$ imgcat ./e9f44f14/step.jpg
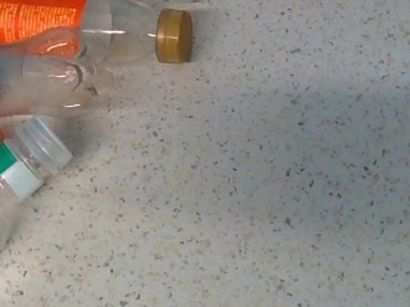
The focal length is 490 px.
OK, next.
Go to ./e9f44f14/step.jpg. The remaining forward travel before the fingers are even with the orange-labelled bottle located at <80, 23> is 27 cm.
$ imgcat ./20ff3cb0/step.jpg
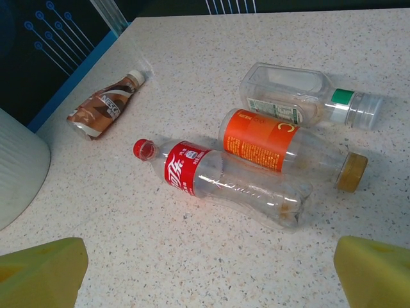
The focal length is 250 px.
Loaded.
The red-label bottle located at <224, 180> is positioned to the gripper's right.
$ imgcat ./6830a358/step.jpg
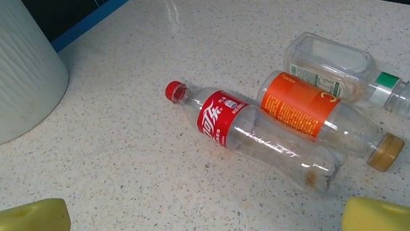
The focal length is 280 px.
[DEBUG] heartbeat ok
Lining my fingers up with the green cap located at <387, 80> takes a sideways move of 21 cm right.
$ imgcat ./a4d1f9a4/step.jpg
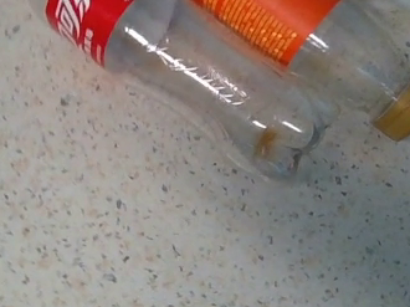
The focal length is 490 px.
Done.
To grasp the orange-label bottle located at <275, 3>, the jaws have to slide right.
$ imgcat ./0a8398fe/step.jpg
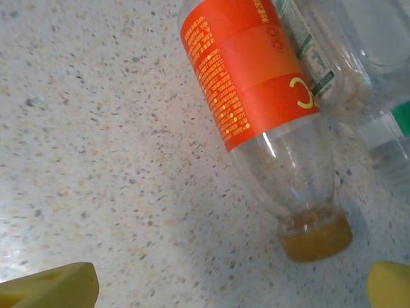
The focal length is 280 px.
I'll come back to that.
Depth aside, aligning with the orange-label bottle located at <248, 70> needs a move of 1 cm right and 6 cm up.
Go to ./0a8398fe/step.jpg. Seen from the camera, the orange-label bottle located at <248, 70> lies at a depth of 14 cm.
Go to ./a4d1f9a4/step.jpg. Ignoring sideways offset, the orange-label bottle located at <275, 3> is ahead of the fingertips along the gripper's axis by 18 cm.
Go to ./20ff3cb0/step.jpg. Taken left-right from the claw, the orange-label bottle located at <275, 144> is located 7 cm right.
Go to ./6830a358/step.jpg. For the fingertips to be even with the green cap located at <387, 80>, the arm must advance 23 cm.
